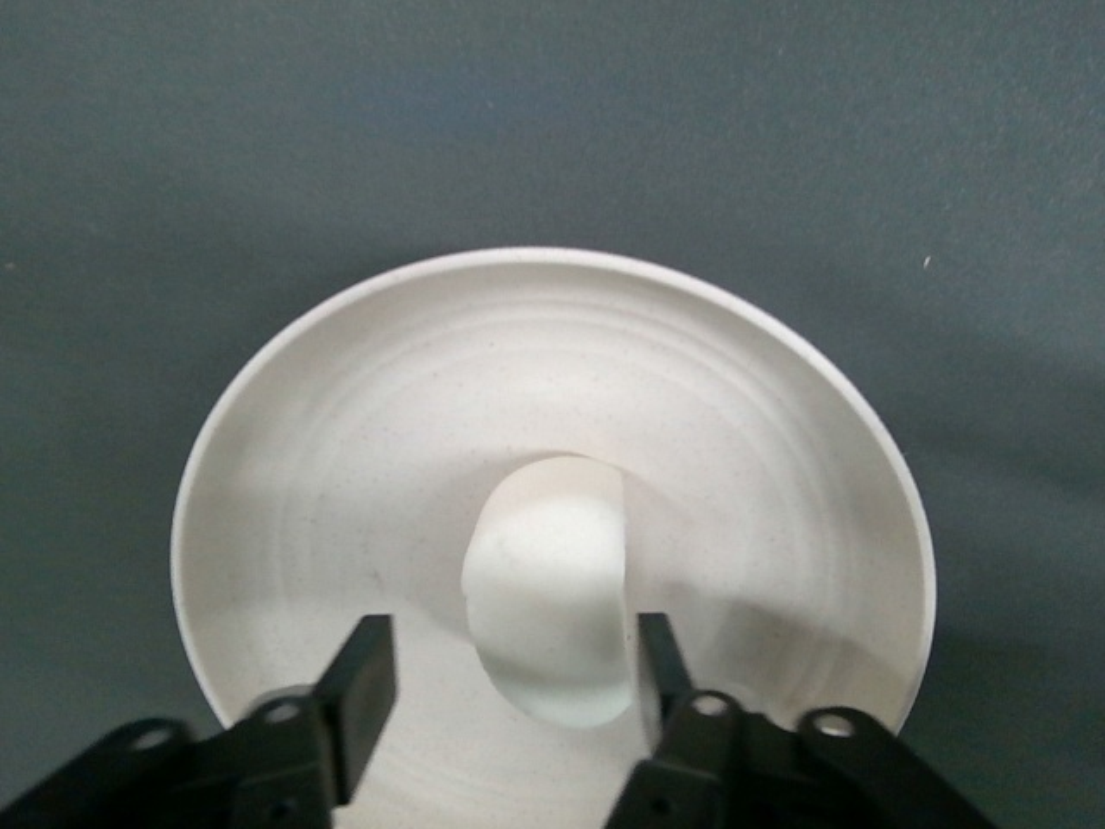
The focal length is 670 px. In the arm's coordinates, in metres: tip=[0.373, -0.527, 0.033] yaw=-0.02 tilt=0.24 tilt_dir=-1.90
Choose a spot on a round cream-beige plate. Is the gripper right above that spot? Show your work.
Round cream-beige plate: at (313, 449)
Where the gripper would land: (515, 674)
Error right in the picture ≈ -0.058 m
Error up in the picture ≈ 0.048 m
Picture right, in the arm's axes = (cos(yaw), sin(yaw)) = (cos(-0.02), sin(-0.02)) = (1.000, -0.020)
Picture up, in the arm's axes = (-sin(yaw), cos(yaw)) = (0.020, 1.000)
Move = error right × picture right + error up × picture up = -0.058 × (1.000, -0.020) + 0.048 × (0.020, 1.000) = (-0.057, 0.049) m
Target = tip + move = (0.373, -0.527) + (-0.057, 0.049) = (0.316, -0.478) m
Length of the move = √((-0.057)² + 0.049²) = 0.075 m
Lined up (within 0.02 m)? 0.075 ≥ 0.02, so no
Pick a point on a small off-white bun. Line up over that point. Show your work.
Small off-white bun: at (549, 589)
Where the gripper would land: (515, 674)
Error right in the picture ≈ 0.009 m
Error up in the picture ≈ 0.024 m
Picture right, in the arm's axes = (cos(yaw), sin(yaw)) = (cos(-0.02), sin(-0.02)) = (1.000, -0.020)
Picture up, in the arm's axes = (-sin(yaw), cos(yaw)) = (0.020, 1.000)
Move = error right × picture right + error up × picture up = 0.009 × (1.000, -0.020) + 0.024 × (0.020, 1.000) = (0.009, 0.024) m
Target = tip + move = (0.373, -0.527) + (0.009, 0.024) = (0.382, -0.503) m
Length of the move = √(0.009² + 0.024²) = 0.026 m
Lined up before the move (within 0.02 m)? 0.026 ≥ 0.02, so no
